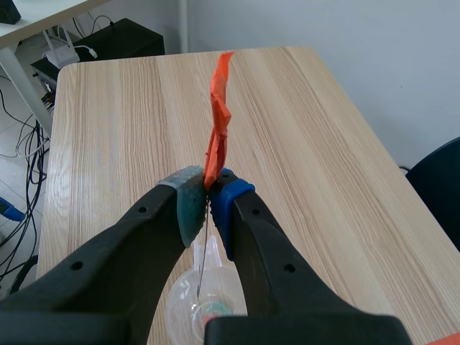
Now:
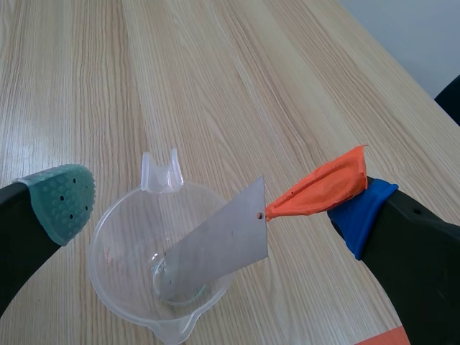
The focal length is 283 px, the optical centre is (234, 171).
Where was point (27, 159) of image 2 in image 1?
[96, 224]
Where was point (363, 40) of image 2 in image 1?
[354, 120]
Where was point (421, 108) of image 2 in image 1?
[396, 186]
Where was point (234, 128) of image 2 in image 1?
hidden
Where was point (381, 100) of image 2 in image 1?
[365, 179]
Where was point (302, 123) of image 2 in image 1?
[302, 198]
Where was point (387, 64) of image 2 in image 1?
[372, 144]
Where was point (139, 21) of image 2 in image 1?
[174, 100]
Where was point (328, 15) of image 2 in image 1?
[327, 95]
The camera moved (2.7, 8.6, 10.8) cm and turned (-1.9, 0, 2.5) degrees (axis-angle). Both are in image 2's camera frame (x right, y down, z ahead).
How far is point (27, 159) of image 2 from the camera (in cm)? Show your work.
Same point in image 1: (96, 224)
Lens distortion: small
Without the rotation = (96, 224) rotated by (1.9, 0, -2.5) degrees = (99, 220)
Parallax in x = 99 - 27 = 72 px
Pixels from centre = 99 - 234 = -135 px
Depth = (focal length × move right - pixels from centre × move ahead) / parallax = (283 × 2.7 - (-135) × 10.8) / 72 = (764.1 - (-1458)) / 72 = 2222.1 / 72 = 30.9 cm
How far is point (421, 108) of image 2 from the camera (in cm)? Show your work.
Same point in image 1: (396, 186)
Lens distortion: small
Without the rotation = (396, 186) rotated by (1.9, 0, -2.5) degrees = (396, 170)
Parallax in y = 170 - 108 = 62 px
Pixels from centre = 170 - 171 = -1 px
Depth = (focal length × move down - pixels from centre × move ahead) / parallax = (283 × 8.6 - (-1) × 10.8) / 62 = (2433.8 - (-10.8)) / 62 = 2444.6 / 62 = 39.4 cm
